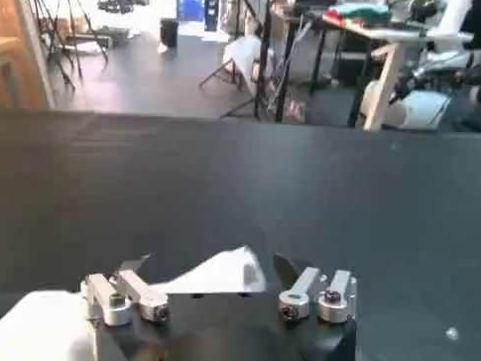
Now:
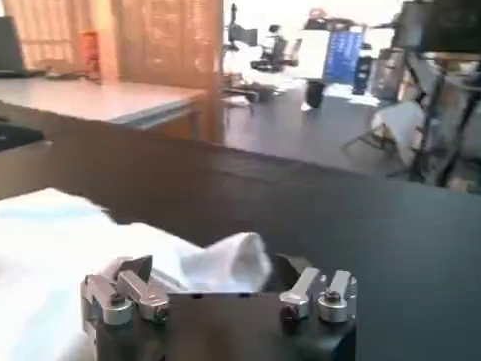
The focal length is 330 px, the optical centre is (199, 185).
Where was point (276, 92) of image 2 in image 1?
[130, 35]
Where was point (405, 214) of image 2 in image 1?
[191, 155]
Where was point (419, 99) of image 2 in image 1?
[258, 32]
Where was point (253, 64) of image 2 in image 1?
[101, 5]
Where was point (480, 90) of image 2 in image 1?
[296, 20]
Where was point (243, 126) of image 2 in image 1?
[98, 75]
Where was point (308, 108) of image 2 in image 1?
[165, 49]
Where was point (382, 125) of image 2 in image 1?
[231, 60]
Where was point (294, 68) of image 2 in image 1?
[145, 7]
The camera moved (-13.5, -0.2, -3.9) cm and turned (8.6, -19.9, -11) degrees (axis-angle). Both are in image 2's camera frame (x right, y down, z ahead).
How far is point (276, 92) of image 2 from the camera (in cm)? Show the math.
Same point in image 1: (130, 35)
Lens distortion: small
With the camera's turn undone = (130, 35) rotated by (-8.6, 19.9, 11) degrees = (270, 92)
Shift in x = 270 - 276 = -6 px, too small to triangulate
Depth ≈ 577.2 cm
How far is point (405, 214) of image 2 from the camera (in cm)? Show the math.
Same point in image 1: (191, 155)
Lens distortion: small
With the camera's turn undone = (191, 155) rotated by (-8.6, 19.9, 11) degrees = (310, 215)
Shift in x = 310 - 405 = -95 px
Pixels from centre = 310 - 199 = 111 px
Depth = (focal length · move right - pixels from centre · move ahead) / shift = (330 · (-13.5) - 111 · (-3.9)) / (-95) = (-4455 - (-432.9)) / (-95) = -4022.1 / (-95) = 42.3 cm
